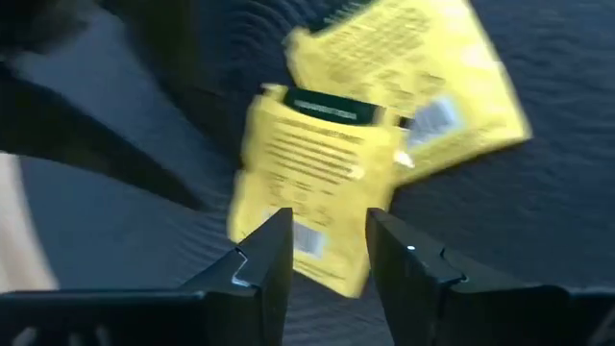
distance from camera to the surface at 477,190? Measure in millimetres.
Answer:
109 millimetres
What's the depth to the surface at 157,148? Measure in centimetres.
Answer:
16.9 centimetres
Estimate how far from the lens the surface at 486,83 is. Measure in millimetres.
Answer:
104 millimetres
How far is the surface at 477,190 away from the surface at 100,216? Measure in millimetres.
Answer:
204 millimetres
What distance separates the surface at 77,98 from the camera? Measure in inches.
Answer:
7.7 inches
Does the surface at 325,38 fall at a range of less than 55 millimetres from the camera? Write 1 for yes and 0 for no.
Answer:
0
